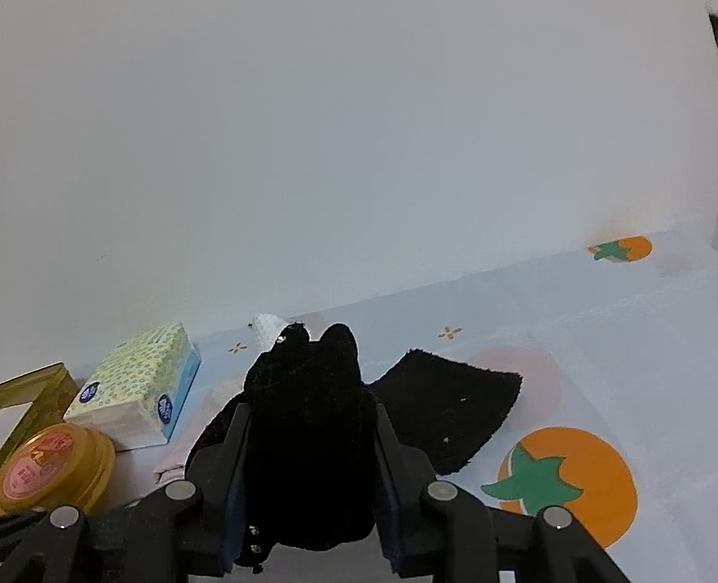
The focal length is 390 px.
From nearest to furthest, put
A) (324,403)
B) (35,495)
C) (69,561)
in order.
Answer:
(69,561), (324,403), (35,495)

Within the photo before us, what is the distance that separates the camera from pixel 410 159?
0.372m

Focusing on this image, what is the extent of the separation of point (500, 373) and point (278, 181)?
0.269 metres

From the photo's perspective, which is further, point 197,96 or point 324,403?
point 197,96

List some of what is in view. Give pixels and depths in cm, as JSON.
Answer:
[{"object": "black plush", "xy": [306, 437], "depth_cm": 9.8}]

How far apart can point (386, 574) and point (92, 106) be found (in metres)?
0.476

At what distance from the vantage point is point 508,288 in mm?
383

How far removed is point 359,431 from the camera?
0.099 meters

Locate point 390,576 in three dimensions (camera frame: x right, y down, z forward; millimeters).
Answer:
(20, 135, 153)

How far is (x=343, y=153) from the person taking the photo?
36.7 cm

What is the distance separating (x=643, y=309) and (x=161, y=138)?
48.7 centimetres

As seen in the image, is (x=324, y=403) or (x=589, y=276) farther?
(x=589, y=276)

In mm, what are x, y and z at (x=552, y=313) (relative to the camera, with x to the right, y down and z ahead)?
(175, 17, 325)

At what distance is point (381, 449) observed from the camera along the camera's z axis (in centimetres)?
9.2

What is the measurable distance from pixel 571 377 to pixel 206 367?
0.337 metres

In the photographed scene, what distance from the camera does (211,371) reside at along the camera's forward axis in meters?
0.370

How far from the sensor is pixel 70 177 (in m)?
0.346

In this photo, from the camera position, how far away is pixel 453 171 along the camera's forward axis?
37.9cm
